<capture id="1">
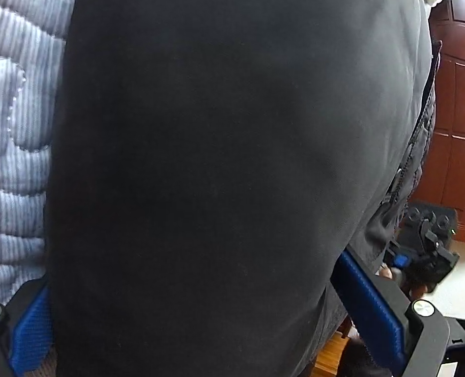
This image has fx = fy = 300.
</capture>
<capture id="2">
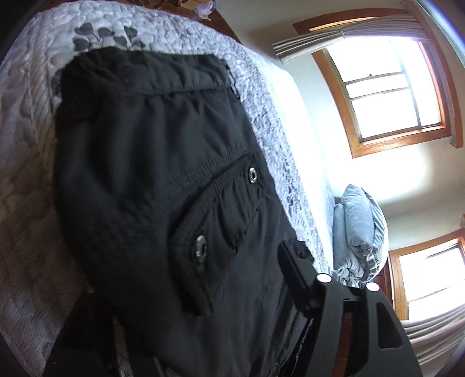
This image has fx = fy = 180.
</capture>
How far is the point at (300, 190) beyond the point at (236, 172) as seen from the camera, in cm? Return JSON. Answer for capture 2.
{"result_cm": 44.5}
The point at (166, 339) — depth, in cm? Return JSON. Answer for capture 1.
{"result_cm": 6.6}
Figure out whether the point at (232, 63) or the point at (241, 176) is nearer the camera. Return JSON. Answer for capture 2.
{"result": "point at (241, 176)"}
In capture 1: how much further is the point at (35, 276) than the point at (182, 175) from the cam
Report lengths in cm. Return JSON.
{"result_cm": 2.4}
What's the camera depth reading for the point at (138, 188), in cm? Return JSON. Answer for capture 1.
{"result_cm": 6.1}
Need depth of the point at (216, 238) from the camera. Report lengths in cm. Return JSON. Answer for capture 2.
{"result_cm": 10.0}
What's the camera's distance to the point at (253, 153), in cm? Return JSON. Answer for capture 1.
{"result_cm": 6.3}
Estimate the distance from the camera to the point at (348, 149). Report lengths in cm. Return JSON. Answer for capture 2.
{"result_cm": 166.2}
